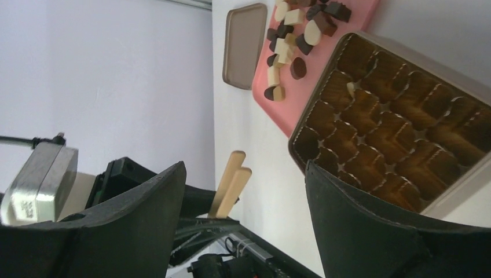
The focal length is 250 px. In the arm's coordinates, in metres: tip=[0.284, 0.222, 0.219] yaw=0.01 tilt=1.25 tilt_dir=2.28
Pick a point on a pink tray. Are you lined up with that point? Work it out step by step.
Pink tray: at (284, 111)
Where the gripper would land, going straight down: (408, 151)
Error right in the picture ≈ -0.259 m
Error up in the picture ≈ 0.043 m
Picture right, in the arm's axes = (cos(yaw), sin(yaw)) = (cos(0.01), sin(0.01)) = (1.000, 0.010)
Picture up, in the arm's axes = (-sin(yaw), cos(yaw)) = (-0.010, 1.000)
Move = error right × picture right + error up × picture up = -0.259 × (1.000, 0.010) + 0.043 × (-0.010, 1.000) = (-0.259, 0.040) m
Target = tip + move = (0.284, 0.222) + (-0.259, 0.040) = (0.025, 0.262) m
Length of the move = √((-0.259)² + 0.040²) = 0.262 m
Lined up (within 0.02 m)? 0.262 ≥ 0.02, so no
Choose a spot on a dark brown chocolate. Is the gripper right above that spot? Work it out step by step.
Dark brown chocolate: at (306, 47)
Where the gripper would land, going straight down: (408, 151)
Error right in the picture ≈ -0.181 m
Error up in the picture ≈ 0.140 m
Picture right, in the arm's axes = (cos(yaw), sin(yaw)) = (cos(0.01), sin(0.01)) = (1.000, 0.010)
Picture up, in the arm's axes = (-sin(yaw), cos(yaw)) = (-0.010, 1.000)
Move = error right × picture right + error up × picture up = -0.181 × (1.000, 0.010) + 0.140 × (-0.010, 1.000) = (-0.182, 0.138) m
Target = tip + move = (0.284, 0.222) + (-0.182, 0.138) = (0.102, 0.360) m
Length of the move = √((-0.182)² + 0.138²) = 0.228 m
Lined up (within 0.02 m)? 0.228 ≥ 0.02, so no
